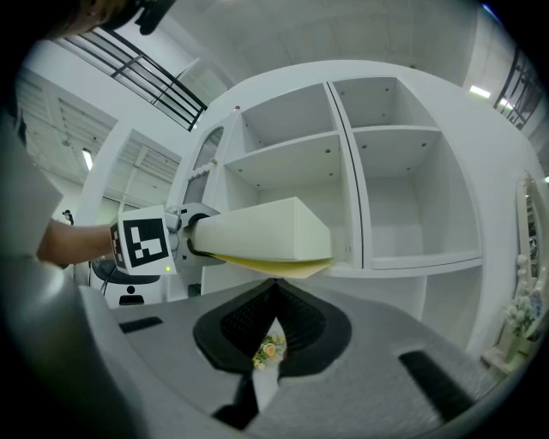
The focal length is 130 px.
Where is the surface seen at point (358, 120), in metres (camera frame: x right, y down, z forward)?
(0.389, -0.447, 0.465)

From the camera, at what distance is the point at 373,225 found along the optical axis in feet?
1.285

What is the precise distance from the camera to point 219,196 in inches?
16.72

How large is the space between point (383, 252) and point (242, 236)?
1.518ft

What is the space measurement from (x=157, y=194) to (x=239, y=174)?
11.568 ft

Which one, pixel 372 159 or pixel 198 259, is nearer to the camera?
pixel 198 259

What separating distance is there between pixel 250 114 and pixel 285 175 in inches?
14.50

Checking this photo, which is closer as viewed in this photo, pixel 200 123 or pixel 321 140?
pixel 321 140

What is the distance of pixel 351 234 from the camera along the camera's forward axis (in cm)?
24.4

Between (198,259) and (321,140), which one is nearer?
(198,259)

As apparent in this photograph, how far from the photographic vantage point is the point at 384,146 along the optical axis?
0.882 feet

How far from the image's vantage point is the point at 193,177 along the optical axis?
51.9 cm

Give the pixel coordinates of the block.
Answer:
[265, 231]

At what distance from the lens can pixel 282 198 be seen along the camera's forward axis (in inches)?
22.62

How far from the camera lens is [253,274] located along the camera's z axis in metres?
0.558

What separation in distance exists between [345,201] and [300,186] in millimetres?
236

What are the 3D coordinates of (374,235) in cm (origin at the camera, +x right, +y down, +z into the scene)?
(34.4, 6.8, 38.3)

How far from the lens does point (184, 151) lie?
4.958 feet
